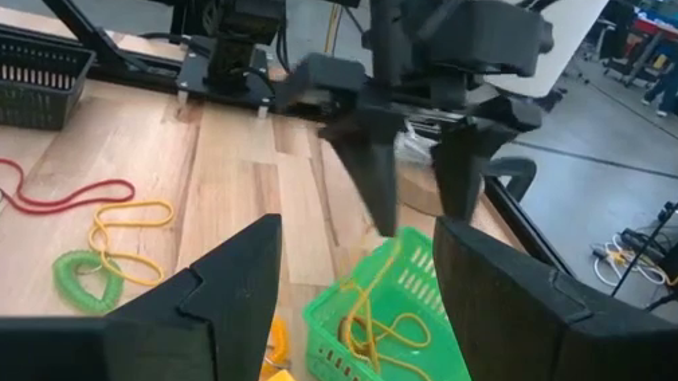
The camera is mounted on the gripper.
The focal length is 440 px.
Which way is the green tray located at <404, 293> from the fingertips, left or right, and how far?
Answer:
right: 58 millimetres
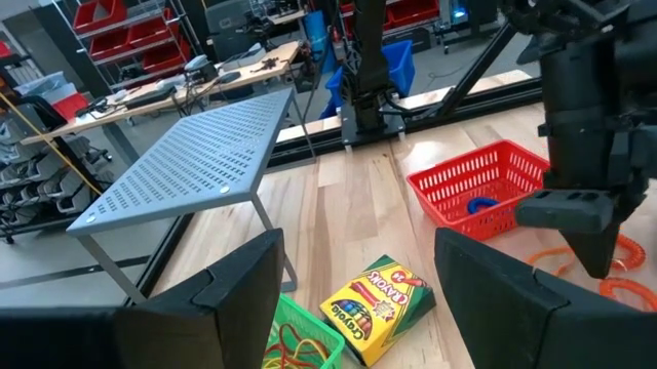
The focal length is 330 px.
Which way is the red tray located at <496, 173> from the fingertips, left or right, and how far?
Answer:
right: 223 millimetres
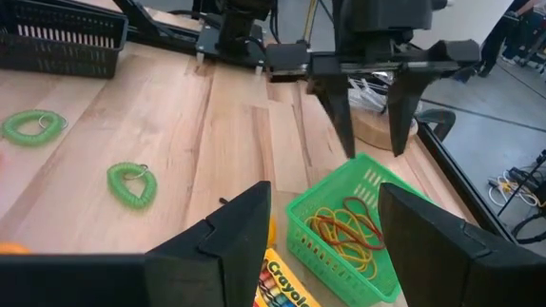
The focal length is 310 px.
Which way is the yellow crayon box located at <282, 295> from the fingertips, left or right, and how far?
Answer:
left: 27 millimetres
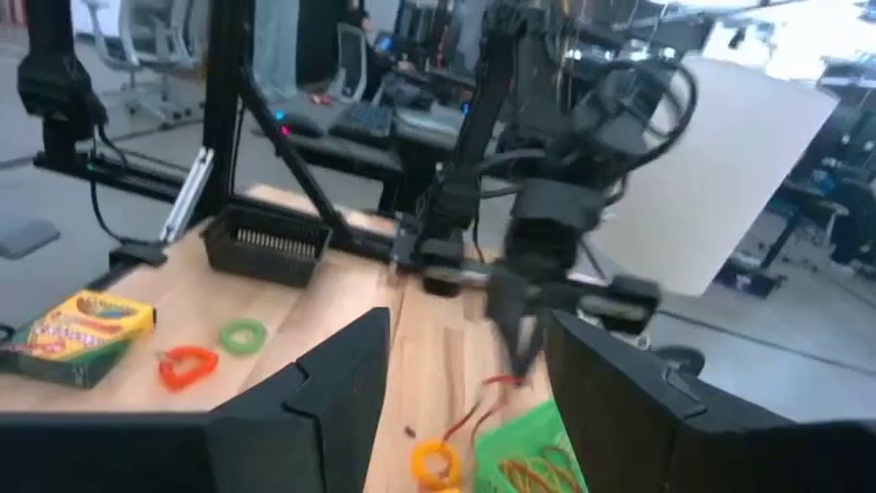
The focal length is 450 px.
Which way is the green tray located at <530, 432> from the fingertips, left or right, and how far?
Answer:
right: 83 millimetres
